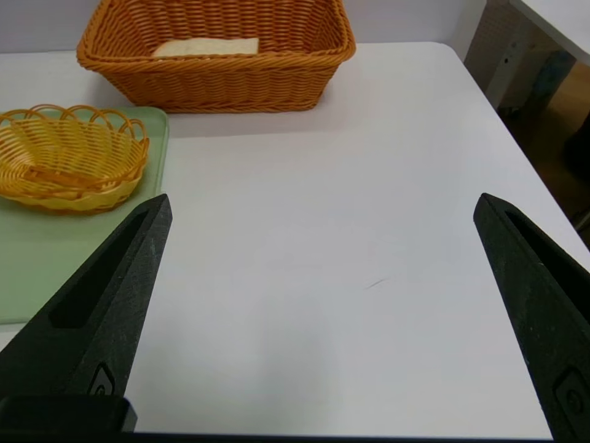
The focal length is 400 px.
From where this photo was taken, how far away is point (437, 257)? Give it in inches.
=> 14 in.
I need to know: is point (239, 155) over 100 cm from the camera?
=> No.
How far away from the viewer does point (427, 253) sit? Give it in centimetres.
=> 36 cm.
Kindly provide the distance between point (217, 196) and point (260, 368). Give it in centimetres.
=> 18 cm.
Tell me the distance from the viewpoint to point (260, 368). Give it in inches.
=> 12 in.
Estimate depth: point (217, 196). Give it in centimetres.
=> 40 cm.
